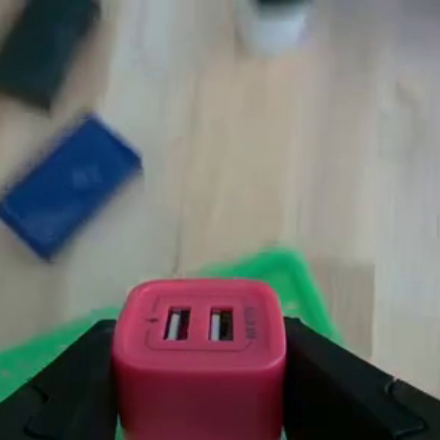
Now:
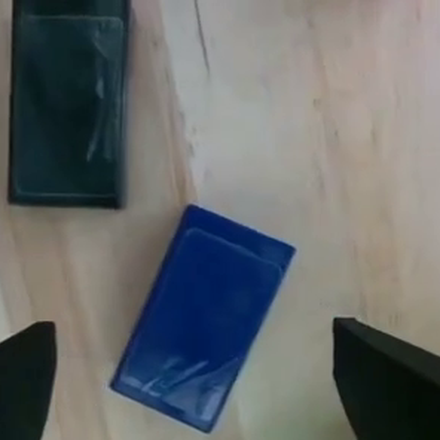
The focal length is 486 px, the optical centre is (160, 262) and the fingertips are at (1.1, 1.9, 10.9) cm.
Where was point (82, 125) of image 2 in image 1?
[42, 55]
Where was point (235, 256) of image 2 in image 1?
[106, 146]
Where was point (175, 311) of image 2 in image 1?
[53, 169]
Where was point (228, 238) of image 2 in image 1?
[106, 135]
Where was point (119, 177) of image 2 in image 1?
[54, 93]
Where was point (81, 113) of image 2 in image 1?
[44, 44]
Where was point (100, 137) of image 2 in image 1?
[50, 65]
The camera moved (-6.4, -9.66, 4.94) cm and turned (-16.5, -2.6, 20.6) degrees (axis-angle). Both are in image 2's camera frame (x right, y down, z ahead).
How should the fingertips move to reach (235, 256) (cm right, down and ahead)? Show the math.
In image 1: (106, 146)
Lens distortion: small
With the camera's turn undone = (106, 146) rotated by (16.5, 2.6, -20.6) degrees = (55, 14)
Parallax in y = 14 − 256 = -242 px
Pixels from centre = 14 − 262 = -248 px
Depth = (focal length × move down − pixels from centre × move ahead) ÷ parallax = (486 × (-9.66) − (-248) × 4.94) ÷ (-242) = (-4694.76 − (-1225.12)) ÷ (-242) = -3469.64 ÷ (-242) = 14.3 cm
Right of the camera = (x − centre x) × depth ÷ focal length = (235 − 160) × 14.3 ÷ 486 = 2.2 cm
Down from the camera = (y − centre y) × depth ÷ focal length = (256 − 262) × 14.3 ÷ 486 = -0.2 cm
From the fingertips = (right, down, depth) − fingertips = (2.2, -0.2, 14.3) − (1.1, 1.9, 10.9) = (1.1, -2.1, 3.4) cm
Would closing now pinch that exact spot? no
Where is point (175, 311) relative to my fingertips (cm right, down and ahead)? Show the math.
In image 1: (53, 169)
Lens distortion: small
With the camera's turn undone = (53, 169) rotated by (16.5, 2.6, -20.6) degrees = (13, 62)
Parallax in y = 62 − 311 = -249 px
Pixels from centre = 62 − 262 = -200 px
Depth = (focal length × move down − pixels from centre × move ahead) ÷ parallax = (486 × (-9.66) − (-200) × 4.94) ÷ (-249) = (-4694.76 − (-988)) ÷ (-249) = -3706.76 ÷ (-249) = 14.9 cm
Right of the camera = (x − centre x) × depth ÷ focal length = (175 − 160) × 14.9 ÷ 486 = 0.5 cm
Down from the camera = (y − centre y) × depth ÷ focal length = (311 − 262) × 14.9 ÷ 486 = 1.5 cm
From the fingertips = (right, down, depth) − fingertips = (0.5, 1.5, 14.9) − (1.1, 1.9, 10.9) = (-0.6, -0.4, 4.0) cm
Would closing now pinch that exact spot? no
